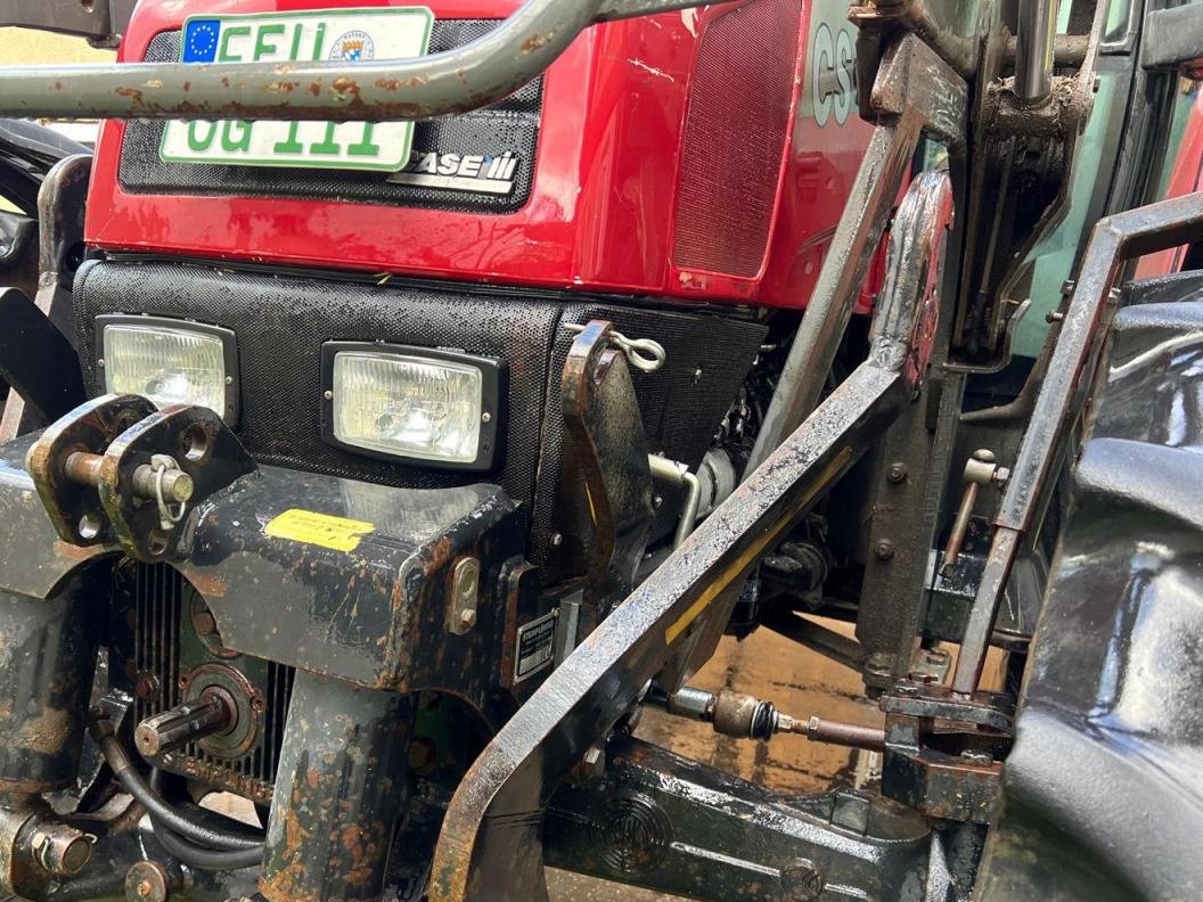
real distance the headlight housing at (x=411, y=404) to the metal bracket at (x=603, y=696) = 0.4m
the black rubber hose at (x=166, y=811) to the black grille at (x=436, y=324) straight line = 0.7m
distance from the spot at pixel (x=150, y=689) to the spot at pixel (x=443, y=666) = 0.5m
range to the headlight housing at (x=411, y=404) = 2.0m
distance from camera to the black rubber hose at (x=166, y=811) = 2.1m
